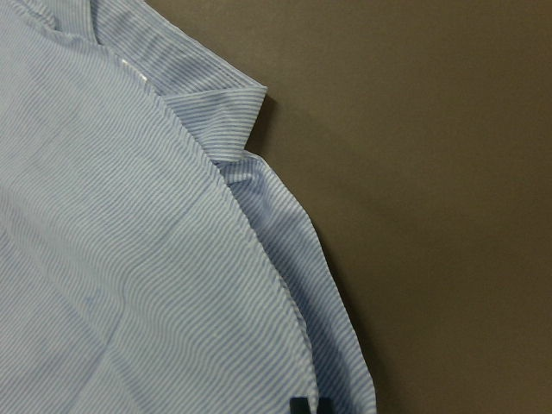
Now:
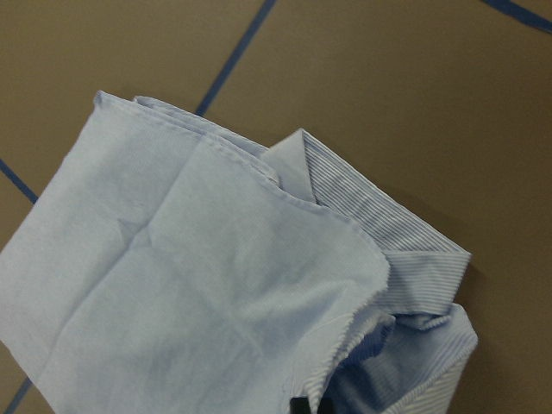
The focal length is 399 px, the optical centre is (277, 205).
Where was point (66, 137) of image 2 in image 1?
out of view
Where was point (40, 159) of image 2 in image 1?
out of view
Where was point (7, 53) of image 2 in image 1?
out of view
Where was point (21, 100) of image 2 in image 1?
out of view
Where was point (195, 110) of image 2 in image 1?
out of view
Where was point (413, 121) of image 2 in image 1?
out of view
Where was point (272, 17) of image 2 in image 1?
out of view
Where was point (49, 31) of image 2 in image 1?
out of view
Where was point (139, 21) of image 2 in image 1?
out of view
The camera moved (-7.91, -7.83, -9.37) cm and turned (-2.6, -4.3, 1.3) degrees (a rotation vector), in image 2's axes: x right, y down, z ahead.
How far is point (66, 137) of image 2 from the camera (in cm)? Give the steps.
Match in image 1: out of view, so can't triangulate
Depth by eye ≈ 43.8 cm
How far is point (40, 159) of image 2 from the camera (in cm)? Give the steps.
Match in image 1: out of view, so can't triangulate
Depth by eye ≈ 44.9 cm
